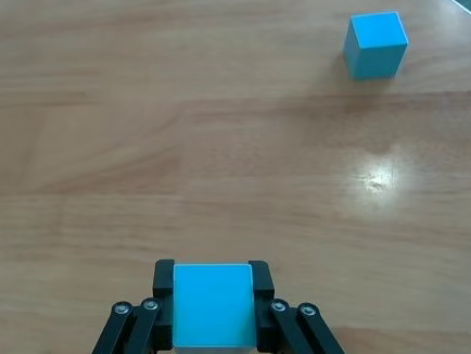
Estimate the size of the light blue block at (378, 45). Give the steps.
Physical size ≈ 4.1 cm
Edge pixels: (344, 48), (407, 43)
Size in pixels = √((407 - 344)² + (48 - 43)²) = 63 px
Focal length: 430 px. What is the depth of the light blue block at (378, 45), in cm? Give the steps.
Distance = focal length · physical size / size in pixels = 430 · 4.1 / 63 = 28.0 cm
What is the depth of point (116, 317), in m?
0.139
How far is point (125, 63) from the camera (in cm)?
33.4
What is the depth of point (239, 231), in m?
0.248
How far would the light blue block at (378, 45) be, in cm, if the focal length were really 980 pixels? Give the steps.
Distance = focal length · physical size / size in pixels = 980 · 4.1 / 63 = 63.8 cm
